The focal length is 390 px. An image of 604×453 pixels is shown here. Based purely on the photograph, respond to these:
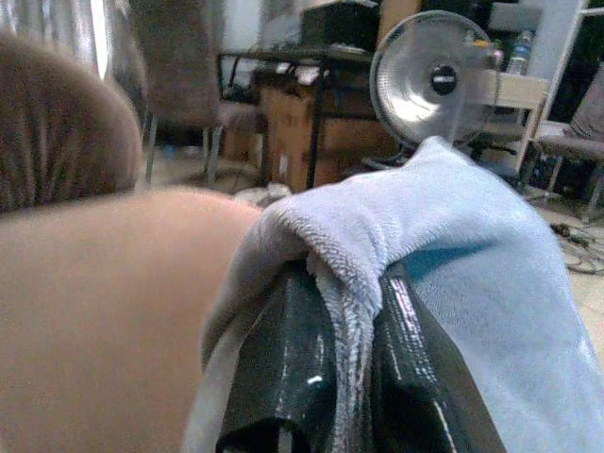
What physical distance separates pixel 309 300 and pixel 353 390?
0.053ft

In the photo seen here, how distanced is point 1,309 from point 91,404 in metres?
0.152

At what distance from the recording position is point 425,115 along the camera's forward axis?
1.294 meters

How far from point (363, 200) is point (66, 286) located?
14.79 inches

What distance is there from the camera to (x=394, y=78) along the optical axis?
4.164 feet

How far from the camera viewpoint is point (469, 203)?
11.7 centimetres

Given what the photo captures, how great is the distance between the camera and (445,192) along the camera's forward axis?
11.7cm

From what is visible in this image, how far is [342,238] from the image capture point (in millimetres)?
72

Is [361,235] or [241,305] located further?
[241,305]

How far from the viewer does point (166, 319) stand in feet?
1.109

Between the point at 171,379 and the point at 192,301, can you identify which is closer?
the point at 171,379

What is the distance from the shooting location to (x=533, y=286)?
0.385 ft

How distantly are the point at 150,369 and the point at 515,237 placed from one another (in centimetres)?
26.8

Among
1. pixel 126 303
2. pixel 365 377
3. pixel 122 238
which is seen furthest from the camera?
pixel 122 238

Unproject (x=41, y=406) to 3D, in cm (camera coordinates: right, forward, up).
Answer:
(-17.4, 25.2, -11.8)

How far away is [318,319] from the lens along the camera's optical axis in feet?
0.212

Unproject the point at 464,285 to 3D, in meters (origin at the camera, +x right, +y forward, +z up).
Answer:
(0.044, 0.107, -0.016)

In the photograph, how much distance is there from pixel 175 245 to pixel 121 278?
0.088 meters

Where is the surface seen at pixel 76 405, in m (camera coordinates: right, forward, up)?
(-0.153, 0.255, -0.119)

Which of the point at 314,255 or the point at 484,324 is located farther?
the point at 484,324

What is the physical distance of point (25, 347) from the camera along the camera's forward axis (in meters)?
0.295

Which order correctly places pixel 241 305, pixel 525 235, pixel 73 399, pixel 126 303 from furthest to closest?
pixel 126 303, pixel 73 399, pixel 525 235, pixel 241 305

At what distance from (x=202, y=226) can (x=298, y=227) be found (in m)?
0.480
